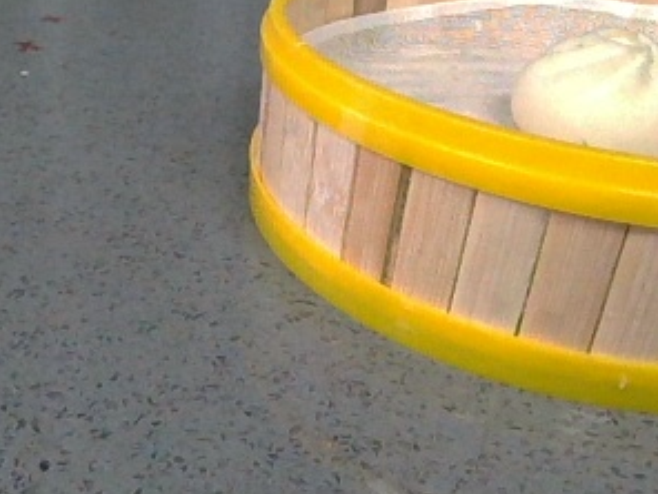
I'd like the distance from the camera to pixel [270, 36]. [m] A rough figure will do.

0.27 m

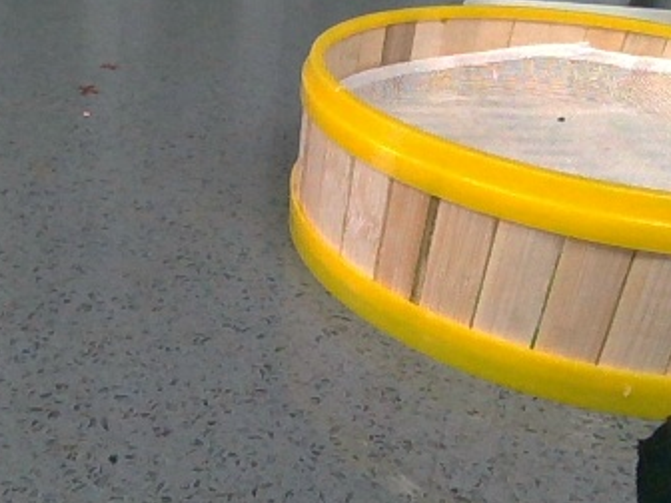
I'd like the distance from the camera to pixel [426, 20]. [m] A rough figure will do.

0.38 m

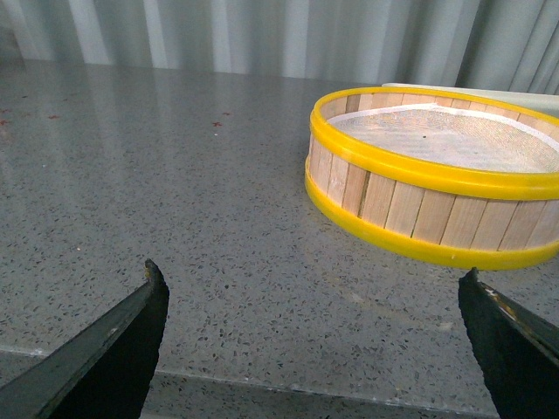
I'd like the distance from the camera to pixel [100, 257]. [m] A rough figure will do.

0.22 m

